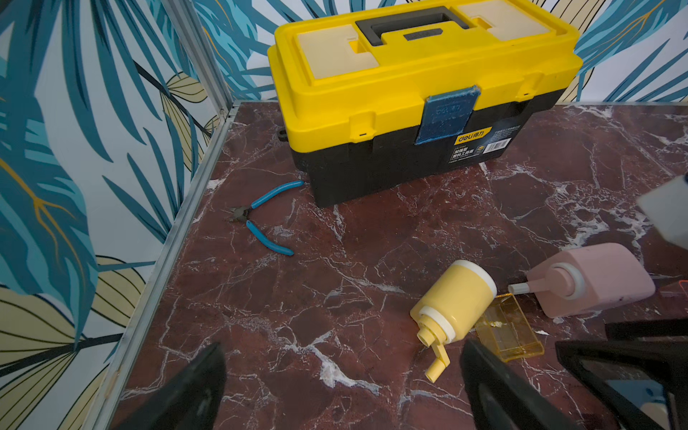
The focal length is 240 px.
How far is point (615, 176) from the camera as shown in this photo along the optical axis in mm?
395

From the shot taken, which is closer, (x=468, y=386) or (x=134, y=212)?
(x=468, y=386)

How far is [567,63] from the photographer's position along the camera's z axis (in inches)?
11.02

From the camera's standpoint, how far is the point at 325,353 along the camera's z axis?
27.4 cm

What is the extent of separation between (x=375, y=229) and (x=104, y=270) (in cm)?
35.5

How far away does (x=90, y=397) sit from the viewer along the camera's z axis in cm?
28.9

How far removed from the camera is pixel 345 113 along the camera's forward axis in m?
0.24

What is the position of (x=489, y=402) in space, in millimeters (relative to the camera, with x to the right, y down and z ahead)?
(48, 59, 80)

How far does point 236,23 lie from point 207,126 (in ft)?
0.64

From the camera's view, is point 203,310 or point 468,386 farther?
point 203,310

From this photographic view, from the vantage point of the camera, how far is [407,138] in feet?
0.93

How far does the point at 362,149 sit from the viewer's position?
0.28 m

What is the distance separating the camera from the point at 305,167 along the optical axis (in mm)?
269

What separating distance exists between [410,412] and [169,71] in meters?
0.58

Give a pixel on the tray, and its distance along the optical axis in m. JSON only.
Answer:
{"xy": [510, 327], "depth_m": 0.285}

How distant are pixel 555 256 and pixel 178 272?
464 mm

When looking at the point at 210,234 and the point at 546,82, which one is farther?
the point at 210,234

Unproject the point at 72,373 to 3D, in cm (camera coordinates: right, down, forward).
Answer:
(-30.5, 16.9, 27.0)

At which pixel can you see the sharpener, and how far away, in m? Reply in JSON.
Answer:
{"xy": [452, 301], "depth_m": 0.221}
